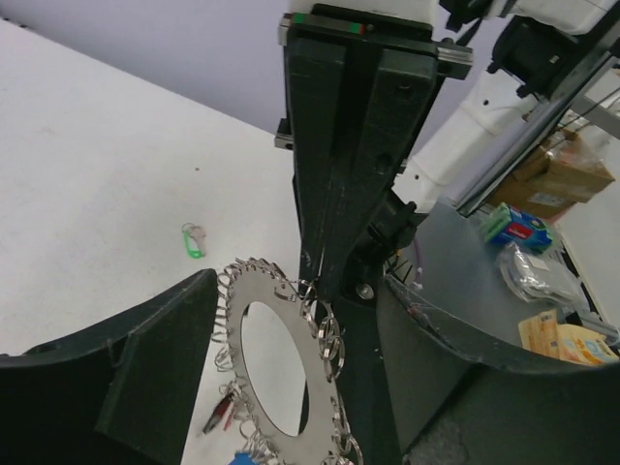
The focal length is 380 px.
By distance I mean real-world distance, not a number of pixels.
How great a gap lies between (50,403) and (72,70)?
79.4 cm

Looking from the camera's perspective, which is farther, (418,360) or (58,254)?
(58,254)

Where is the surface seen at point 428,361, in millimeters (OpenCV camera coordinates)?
(26, 27, 82)

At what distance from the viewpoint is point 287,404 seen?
438 millimetres

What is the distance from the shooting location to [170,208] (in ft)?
1.822

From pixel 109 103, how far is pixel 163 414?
0.693 meters

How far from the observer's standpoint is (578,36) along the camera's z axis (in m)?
0.392

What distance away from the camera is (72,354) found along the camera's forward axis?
68mm

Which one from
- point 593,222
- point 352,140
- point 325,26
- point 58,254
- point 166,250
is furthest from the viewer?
point 593,222

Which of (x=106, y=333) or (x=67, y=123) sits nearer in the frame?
(x=106, y=333)

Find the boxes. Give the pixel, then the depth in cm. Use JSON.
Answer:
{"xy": [557, 165], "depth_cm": 86.7}

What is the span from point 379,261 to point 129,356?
0.561 meters

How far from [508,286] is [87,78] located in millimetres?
882

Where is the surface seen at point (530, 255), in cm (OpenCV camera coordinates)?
(44.8, 3.7, 76.0)

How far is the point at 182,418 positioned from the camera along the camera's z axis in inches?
4.36

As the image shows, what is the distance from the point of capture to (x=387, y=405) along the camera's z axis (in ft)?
1.590

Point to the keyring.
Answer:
(260, 287)

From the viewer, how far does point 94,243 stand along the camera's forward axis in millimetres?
473

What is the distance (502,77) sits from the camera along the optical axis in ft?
1.546
